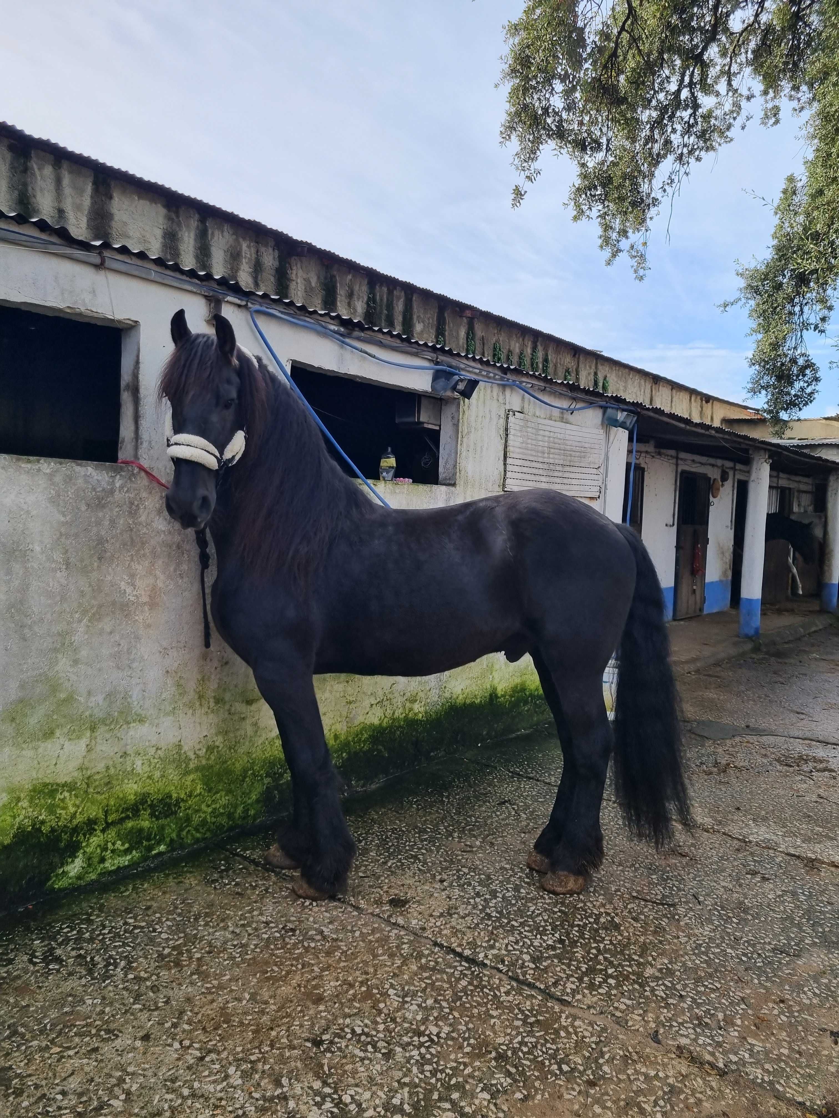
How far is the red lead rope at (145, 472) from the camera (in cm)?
287.7
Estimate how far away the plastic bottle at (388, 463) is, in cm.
426.2
